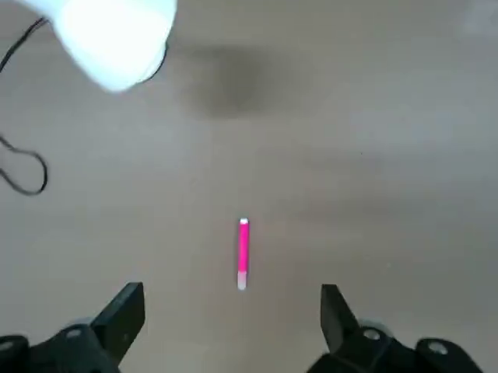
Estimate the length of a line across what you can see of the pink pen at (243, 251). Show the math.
Real size ≈ 13.8 cm
Edge pixels: (242, 290), (244, 218)
Size in the image = √((244 - 242)² + (290 - 218)²) = 72 px
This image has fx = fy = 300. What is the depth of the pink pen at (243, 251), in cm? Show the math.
Distance = focal length · real size / size in the image = 300 · 13.8 / 72 = 57.5 cm
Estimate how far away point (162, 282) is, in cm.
56.3
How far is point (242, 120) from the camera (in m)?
0.523
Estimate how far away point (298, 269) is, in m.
0.561
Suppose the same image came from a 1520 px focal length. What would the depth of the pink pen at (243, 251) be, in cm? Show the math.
Distance = focal length · real size / size in the image = 1520 · 13.8 / 72 = 291.3 cm
